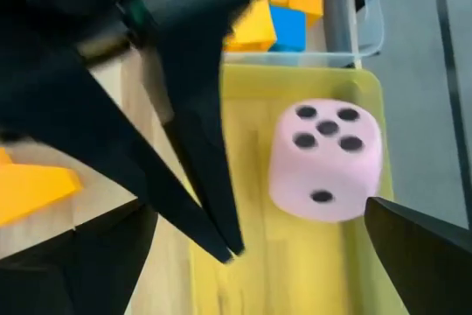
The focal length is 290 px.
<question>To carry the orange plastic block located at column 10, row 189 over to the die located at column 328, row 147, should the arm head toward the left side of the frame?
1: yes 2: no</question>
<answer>2</answer>
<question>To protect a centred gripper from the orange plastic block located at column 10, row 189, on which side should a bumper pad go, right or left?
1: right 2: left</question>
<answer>2</answer>
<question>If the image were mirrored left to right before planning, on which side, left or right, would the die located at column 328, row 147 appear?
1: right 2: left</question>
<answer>2</answer>
